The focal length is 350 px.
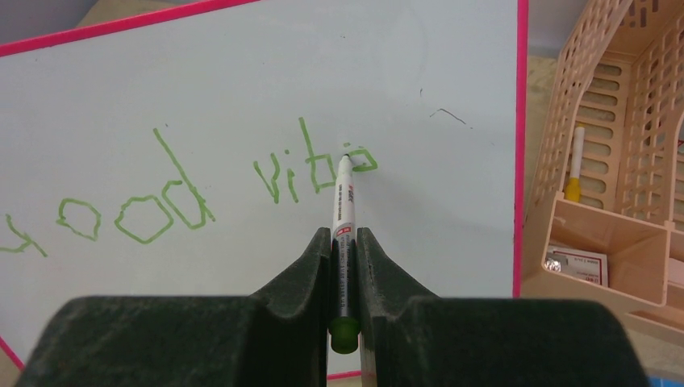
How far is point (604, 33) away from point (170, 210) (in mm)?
378

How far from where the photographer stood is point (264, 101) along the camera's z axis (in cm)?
20.0

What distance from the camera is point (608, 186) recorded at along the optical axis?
0.359 m

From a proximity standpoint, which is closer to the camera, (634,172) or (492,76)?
(492,76)

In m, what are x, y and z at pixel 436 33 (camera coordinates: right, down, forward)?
(0.046, -0.087, 0.183)

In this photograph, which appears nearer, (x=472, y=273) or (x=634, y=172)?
(x=472, y=273)

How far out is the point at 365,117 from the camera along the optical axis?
203 millimetres

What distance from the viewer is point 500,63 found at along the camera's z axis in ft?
0.618

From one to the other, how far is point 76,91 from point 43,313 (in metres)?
0.188

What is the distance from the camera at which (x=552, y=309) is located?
1.30 inches

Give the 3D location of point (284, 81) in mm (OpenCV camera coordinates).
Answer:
(-36, -66, 196)

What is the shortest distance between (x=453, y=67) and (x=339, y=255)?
0.128 metres

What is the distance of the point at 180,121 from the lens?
8.11 inches

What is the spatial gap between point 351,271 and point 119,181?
0.185 metres

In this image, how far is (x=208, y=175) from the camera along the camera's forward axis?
0.726 feet

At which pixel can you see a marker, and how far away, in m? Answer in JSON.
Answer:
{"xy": [343, 197], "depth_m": 0.170}

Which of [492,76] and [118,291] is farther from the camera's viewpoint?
[118,291]

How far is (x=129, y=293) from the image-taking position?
26.5cm
